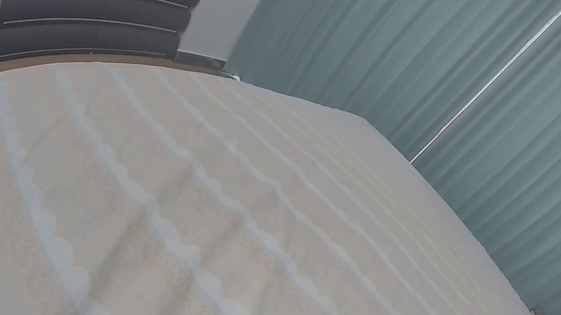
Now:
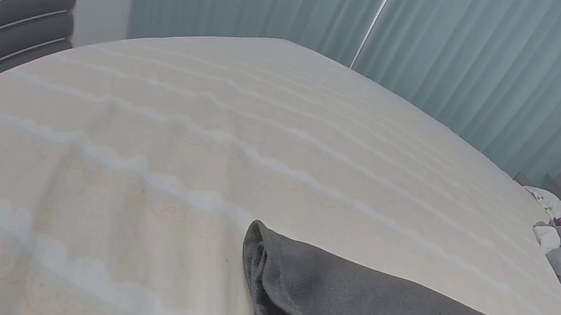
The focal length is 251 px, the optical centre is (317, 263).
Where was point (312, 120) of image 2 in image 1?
[356, 234]
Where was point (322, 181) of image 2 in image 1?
[341, 313]
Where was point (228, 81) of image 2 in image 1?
[297, 168]
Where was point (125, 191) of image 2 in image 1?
[172, 282]
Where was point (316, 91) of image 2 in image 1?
[371, 195]
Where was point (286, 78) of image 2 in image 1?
[349, 173]
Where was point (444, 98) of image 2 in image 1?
[490, 217]
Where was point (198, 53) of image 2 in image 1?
[282, 121]
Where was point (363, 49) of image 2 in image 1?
[430, 150]
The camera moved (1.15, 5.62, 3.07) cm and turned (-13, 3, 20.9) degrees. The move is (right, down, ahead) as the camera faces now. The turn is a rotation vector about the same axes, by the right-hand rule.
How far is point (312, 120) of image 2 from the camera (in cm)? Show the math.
In image 1: (356, 234)
Lens distortion: too large to triangulate
Estimated depth ≈ 29.7 cm
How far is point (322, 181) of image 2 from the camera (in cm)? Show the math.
In image 1: (341, 313)
Lens distortion: small
Without the rotation = (341, 313) rotated by (13, -3, -20.9) degrees = (333, 247)
Disparity in y = 247 - 181 = 66 px
Pixels from centre = 247 - 263 = -16 px
Depth = (focal length · move down - pixels from centre · move ahead) / disparity = (251 · 5.62 - (-16) · 3.07) / 66 = (1410.62 - (-49.12)) / 66 = 1459.74 / 66 = 22.1 cm
